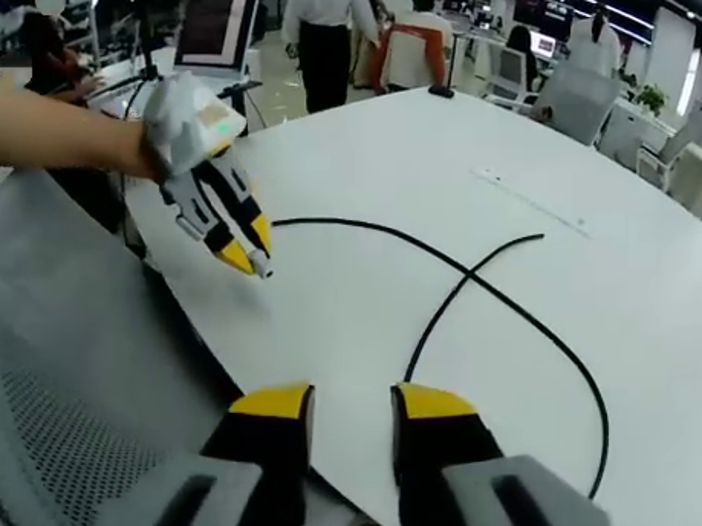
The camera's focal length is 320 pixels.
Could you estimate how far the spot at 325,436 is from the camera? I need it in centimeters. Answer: 26.5 cm.
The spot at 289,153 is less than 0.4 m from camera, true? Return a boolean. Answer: False
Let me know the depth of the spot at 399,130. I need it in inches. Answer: 29.6 in.
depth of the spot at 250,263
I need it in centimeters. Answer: 31.9 cm.
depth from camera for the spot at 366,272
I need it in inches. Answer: 16.3 in.
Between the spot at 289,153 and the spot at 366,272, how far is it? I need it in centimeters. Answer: 36.2 cm.
